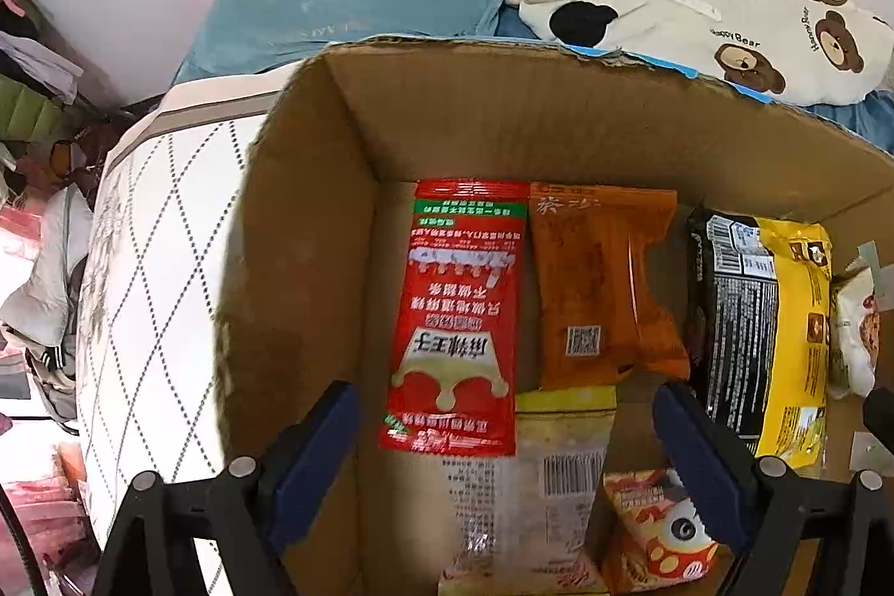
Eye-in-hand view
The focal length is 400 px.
Question: Starting at the orange packet located at (604, 325) and applying the offset to the small reddish packet located at (454, 354) twice, on which side of the small reddish packet located at (454, 354) do you land, left or right?
Answer: Left.

Question: Suppose the orange packet located at (604, 325) moved straight down the image without any sideways drift. Would it end up in the left half of the frame?
Answer: No.

